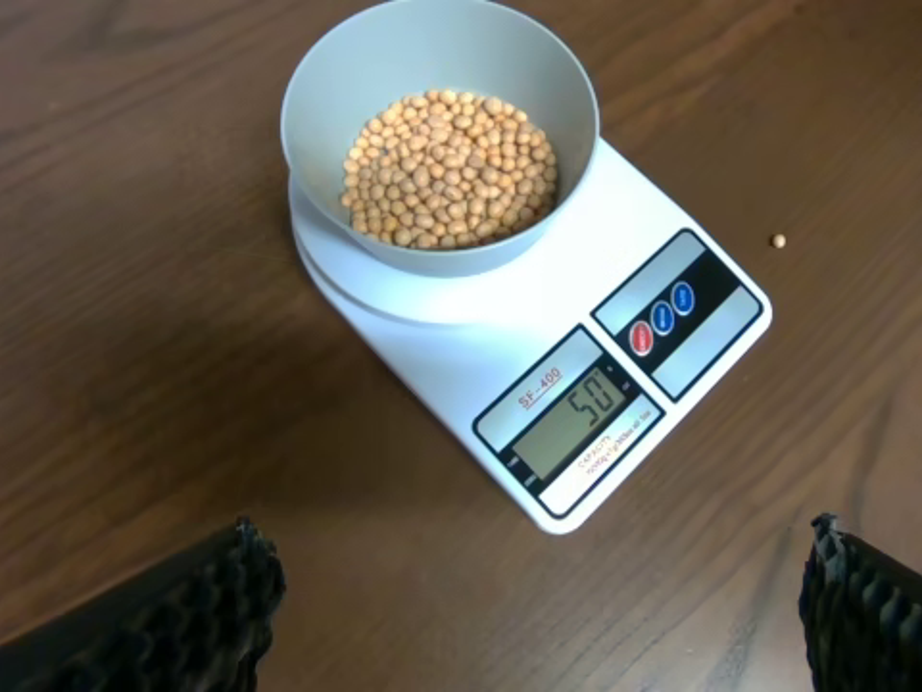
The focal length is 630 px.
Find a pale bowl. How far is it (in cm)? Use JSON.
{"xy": [329, 97], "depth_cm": 25.3}
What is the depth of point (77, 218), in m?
0.30
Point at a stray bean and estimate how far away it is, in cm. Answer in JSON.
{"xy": [778, 243], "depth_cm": 32.5}
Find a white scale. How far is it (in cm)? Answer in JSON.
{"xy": [431, 331], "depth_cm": 27.2}
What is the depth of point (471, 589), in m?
0.26
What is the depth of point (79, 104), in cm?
32.2
